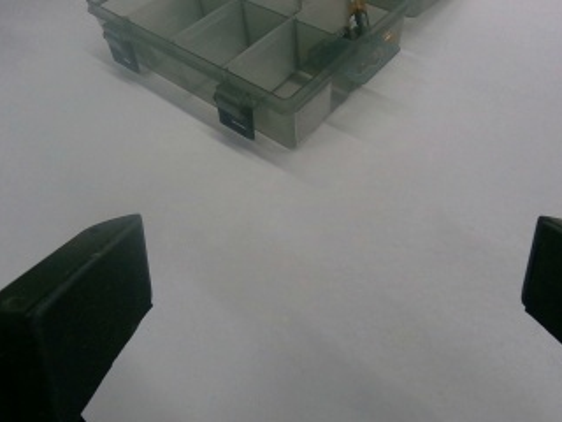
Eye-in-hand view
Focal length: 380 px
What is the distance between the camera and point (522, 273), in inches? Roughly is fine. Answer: 7 in.
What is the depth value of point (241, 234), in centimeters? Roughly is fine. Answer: 21 cm.
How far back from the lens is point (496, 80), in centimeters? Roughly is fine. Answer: 26 cm.
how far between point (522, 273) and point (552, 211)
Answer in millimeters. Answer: 44 mm.
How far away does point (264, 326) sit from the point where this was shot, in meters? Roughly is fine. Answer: 0.18 m.
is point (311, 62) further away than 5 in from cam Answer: Yes.
